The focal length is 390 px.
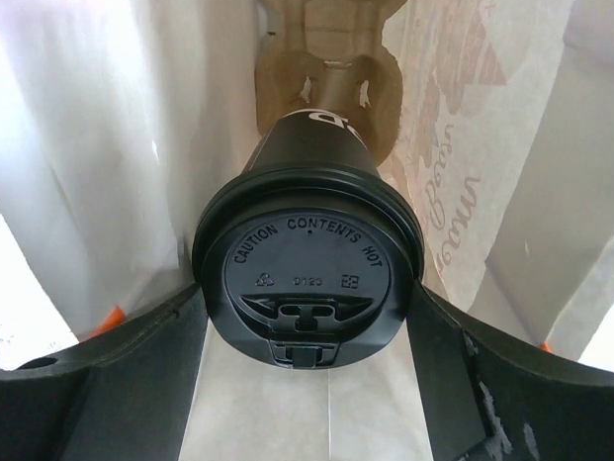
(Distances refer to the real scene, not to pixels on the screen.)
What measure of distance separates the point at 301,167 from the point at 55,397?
0.086 meters

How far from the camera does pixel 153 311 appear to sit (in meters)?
0.106

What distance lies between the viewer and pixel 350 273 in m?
0.126

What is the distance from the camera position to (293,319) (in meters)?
0.136

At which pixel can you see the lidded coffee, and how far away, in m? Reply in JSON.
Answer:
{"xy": [309, 265], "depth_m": 0.125}

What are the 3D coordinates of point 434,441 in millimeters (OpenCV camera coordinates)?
(34, 56, 102)

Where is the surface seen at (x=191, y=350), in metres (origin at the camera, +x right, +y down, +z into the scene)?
(-0.035, 0.036, 0.116)

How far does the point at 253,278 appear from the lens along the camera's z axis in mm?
129

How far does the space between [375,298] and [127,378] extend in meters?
0.080

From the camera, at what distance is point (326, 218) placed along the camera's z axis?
4.60 inches

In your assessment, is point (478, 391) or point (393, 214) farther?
point (393, 214)

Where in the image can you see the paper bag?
[494,191]

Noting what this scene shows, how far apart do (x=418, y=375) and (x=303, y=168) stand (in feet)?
0.240

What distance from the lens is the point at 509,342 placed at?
0.276ft

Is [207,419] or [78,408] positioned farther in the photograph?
[207,419]

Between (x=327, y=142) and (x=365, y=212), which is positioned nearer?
(x=365, y=212)

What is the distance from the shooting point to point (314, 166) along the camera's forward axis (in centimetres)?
12.2

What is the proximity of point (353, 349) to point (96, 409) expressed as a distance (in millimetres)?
92

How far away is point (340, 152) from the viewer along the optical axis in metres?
0.145
